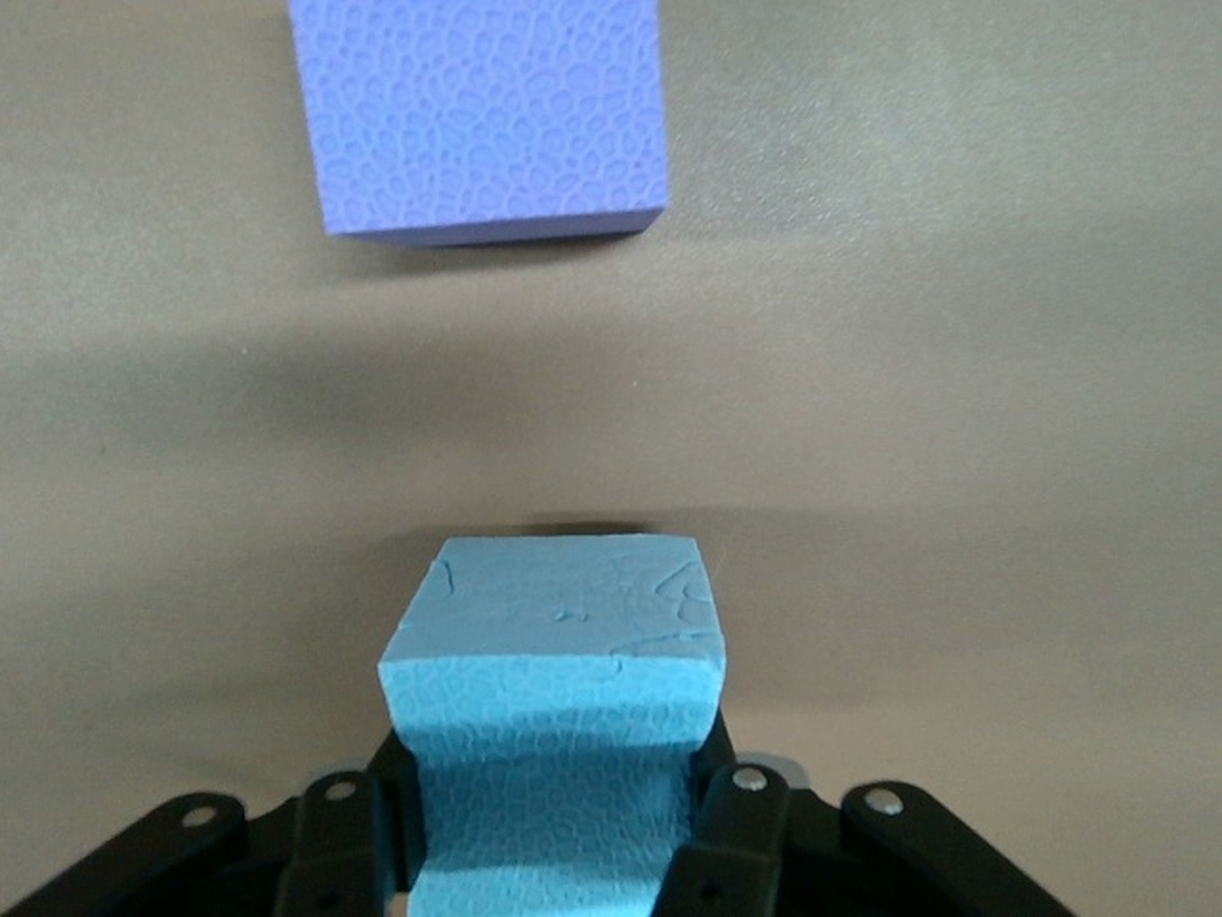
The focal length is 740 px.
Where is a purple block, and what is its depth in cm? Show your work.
Location: (480, 119)
Opposite edges: (308, 123), (663, 123)
Span in pixels = 663 - 308 = 355 px
Actual span ≈ 5.6 cm
Distance = focal length × actual span / span in pixels = 740 × 5.6 / 355 = 11.7 cm
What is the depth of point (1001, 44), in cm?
17.2
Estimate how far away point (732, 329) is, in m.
0.187
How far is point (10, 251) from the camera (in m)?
0.180
